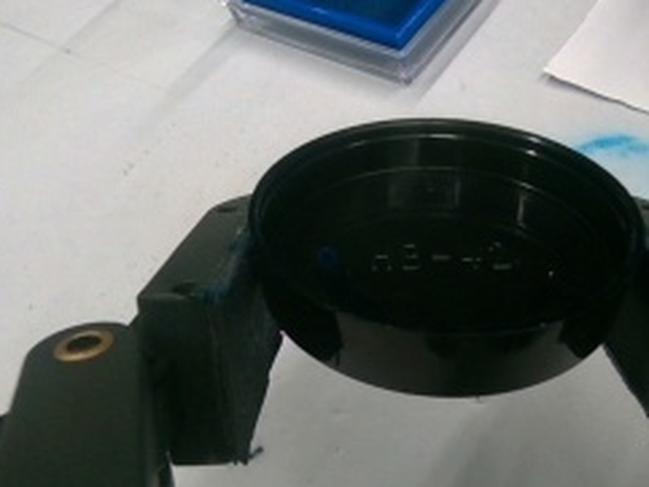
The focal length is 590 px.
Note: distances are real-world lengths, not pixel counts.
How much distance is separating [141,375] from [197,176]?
14.4 cm

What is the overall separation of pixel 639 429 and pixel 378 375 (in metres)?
0.083

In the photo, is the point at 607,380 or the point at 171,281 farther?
the point at 607,380

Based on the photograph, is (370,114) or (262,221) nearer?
(262,221)

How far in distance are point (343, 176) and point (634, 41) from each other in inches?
5.33

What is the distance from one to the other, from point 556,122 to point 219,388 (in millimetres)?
141

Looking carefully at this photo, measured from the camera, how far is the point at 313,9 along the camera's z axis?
0.216m

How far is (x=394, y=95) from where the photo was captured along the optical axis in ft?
0.664

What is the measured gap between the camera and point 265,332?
0.096m

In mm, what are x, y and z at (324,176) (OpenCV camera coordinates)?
(0, -12, 107)

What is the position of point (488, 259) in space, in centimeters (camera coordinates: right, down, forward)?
(2.8, 0.3, 9.7)

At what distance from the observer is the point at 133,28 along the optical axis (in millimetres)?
271

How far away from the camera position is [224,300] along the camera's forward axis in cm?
7.9

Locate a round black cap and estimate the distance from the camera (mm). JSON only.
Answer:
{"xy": [445, 256], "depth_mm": 99}

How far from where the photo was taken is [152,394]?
7.3 cm

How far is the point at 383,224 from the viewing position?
0.106 m

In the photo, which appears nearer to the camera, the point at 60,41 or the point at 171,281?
the point at 171,281

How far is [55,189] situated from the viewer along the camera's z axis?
0.227 m
